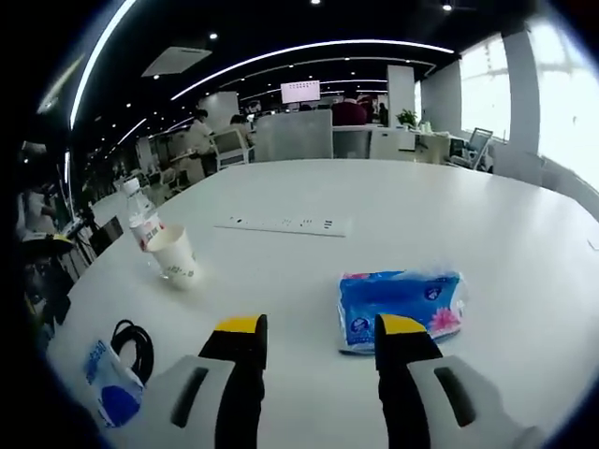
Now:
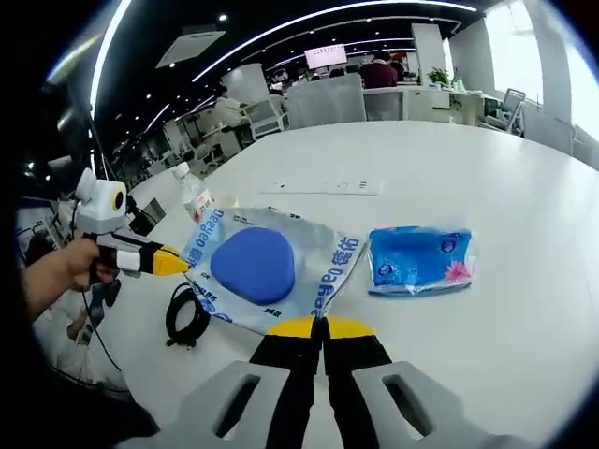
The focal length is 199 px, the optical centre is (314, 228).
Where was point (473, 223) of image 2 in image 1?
[455, 265]
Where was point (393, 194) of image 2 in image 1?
[362, 235]
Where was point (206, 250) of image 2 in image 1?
moved
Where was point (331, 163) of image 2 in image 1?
[294, 199]
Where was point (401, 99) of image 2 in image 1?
[368, 139]
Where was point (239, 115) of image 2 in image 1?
[208, 143]
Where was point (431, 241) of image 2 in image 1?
[415, 289]
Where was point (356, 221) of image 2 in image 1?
[320, 266]
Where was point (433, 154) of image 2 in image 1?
[404, 193]
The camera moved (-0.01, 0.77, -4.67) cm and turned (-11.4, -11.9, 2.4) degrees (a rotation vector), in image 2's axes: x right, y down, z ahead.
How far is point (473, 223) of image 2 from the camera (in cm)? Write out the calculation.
Same point in image 1: (455, 265)
Lens distortion: too large to triangulate
Depth by eye ≈ 25.5 cm
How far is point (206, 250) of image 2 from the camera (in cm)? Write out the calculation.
Same point in image 1: it moved, so can't triangulate
Depth by eye ≈ 22.9 cm
